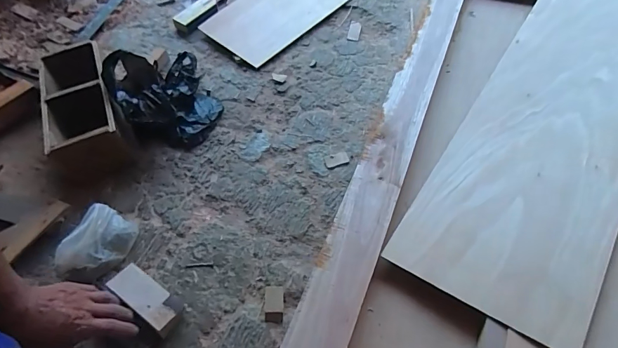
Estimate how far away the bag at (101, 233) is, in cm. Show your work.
Opposite edges: (115, 210), (63, 273)
Actual size: about 14.1 cm
Size in the image = sqrt((115 - 63)^2 + (273 - 210)^2) = 82 px
Focal length: about 390 px
Depth = focal length * actual size / size in the image = 390 * 14.1 / 82 = 67.1 cm
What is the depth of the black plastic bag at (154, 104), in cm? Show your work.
Opposite edges: (112, 98), (218, 99)
Actual size: about 22.4 cm
Size in the image = sqrt((218 - 112)^2 + (99 - 98)^2) = 106 px
Depth = focal length * actual size / size in the image = 390 * 22.4 / 106 = 82.4 cm
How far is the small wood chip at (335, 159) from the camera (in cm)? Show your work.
Opposite edges: (324, 163), (349, 155)
Actual size: about 5.1 cm
Size in the image = sqrt((349 - 324)^2 + (163 - 155)^2) = 26 px
Depth = focal length * actual size / size in the image = 390 * 5.1 / 26 = 76.5 cm
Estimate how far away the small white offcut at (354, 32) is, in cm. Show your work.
Opposite edges: (356, 21), (352, 40)
Actual size: about 5.1 cm
Size in the image = sqrt((356 - 352)^2 + (40 - 21)^2) = 19 px
Depth = focal length * actual size / size in the image = 390 * 5.1 / 19 = 104.7 cm
